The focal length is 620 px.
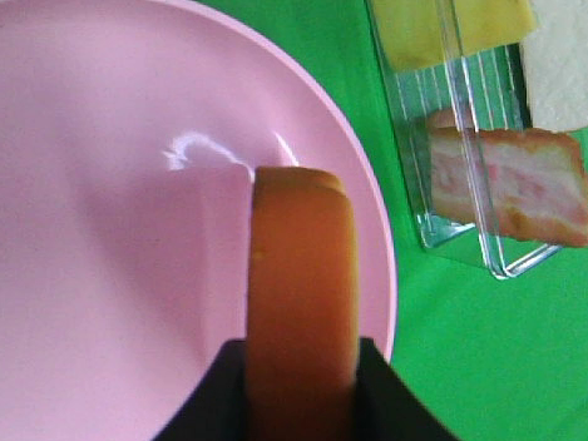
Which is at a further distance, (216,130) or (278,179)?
(216,130)

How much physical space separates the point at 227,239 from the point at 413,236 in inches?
4.10

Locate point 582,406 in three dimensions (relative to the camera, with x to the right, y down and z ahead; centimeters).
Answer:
(17.7, 11.4, 38.3)

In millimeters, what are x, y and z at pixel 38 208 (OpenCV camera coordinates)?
(-80, -4, 195)

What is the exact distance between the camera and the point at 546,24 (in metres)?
0.311

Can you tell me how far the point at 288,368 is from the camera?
0.305ft

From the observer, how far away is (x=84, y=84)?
7.83 inches

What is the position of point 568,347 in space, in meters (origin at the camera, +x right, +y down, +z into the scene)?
(0.163, 0.076, 0.371)

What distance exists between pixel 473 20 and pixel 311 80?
0.066m

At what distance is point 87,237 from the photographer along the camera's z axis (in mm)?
206

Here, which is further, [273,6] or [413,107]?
[413,107]

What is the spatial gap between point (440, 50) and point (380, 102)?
42 millimetres

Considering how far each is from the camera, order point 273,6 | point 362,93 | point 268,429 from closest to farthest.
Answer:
point 268,429 → point 273,6 → point 362,93

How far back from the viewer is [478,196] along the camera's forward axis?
25.2 cm

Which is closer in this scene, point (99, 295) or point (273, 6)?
point (99, 295)

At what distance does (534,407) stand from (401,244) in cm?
14.3

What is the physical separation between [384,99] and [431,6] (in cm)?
5.1

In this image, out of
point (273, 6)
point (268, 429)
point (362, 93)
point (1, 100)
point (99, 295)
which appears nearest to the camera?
point (268, 429)

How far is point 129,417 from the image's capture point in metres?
0.215

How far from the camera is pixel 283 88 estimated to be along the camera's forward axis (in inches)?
8.75

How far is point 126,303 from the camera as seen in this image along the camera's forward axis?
0.213m

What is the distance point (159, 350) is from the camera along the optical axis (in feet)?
0.725

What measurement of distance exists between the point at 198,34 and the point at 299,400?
0.473 feet
